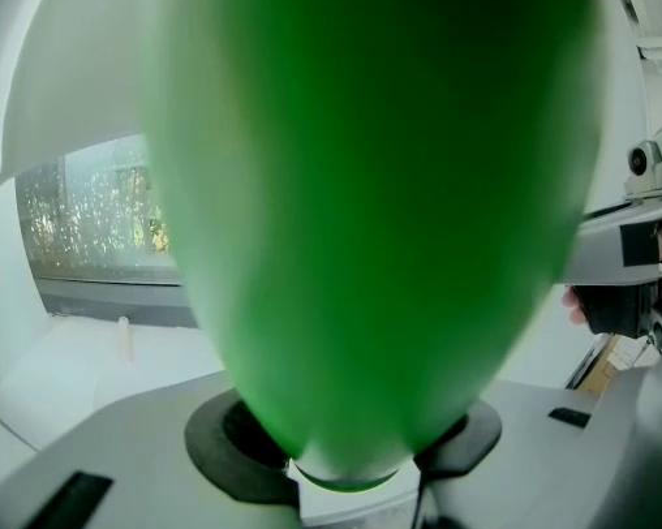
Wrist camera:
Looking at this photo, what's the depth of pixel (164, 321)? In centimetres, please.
The camera is 32.1 centimetres from pixel (164, 321).
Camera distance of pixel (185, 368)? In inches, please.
The depth is 10.1 inches.
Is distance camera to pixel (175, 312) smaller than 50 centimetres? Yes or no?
yes
